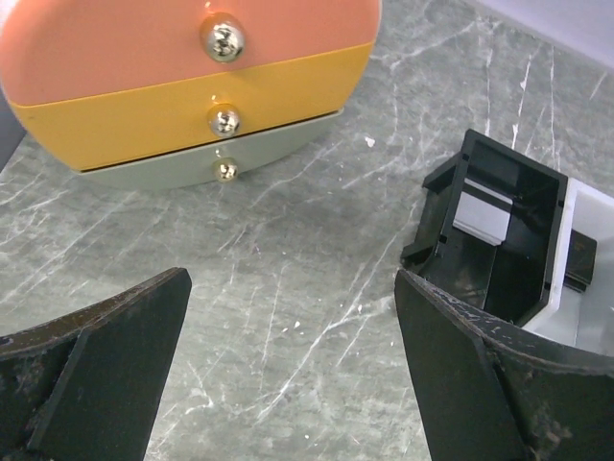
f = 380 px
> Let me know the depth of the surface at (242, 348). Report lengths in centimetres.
35.4 centimetres
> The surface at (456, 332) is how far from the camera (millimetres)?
100 millimetres
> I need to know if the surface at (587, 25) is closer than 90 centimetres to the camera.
Yes
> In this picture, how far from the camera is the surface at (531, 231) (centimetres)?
39.1 centimetres
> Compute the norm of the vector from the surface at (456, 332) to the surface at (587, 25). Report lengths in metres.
0.638 metres
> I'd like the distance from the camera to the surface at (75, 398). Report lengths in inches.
3.3 inches
